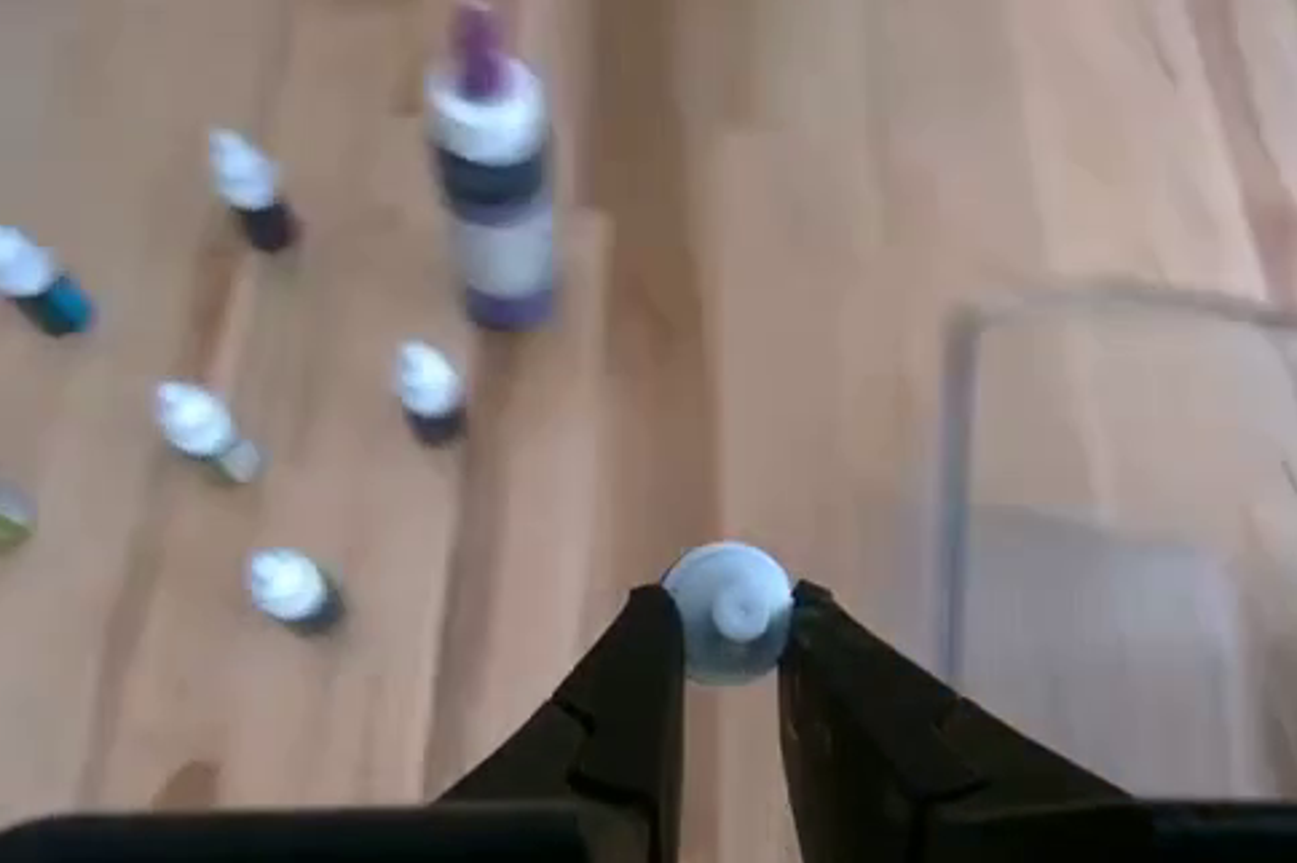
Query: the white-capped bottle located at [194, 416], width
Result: About 0.019 m.
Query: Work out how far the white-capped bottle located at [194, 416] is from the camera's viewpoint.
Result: About 0.245 m.
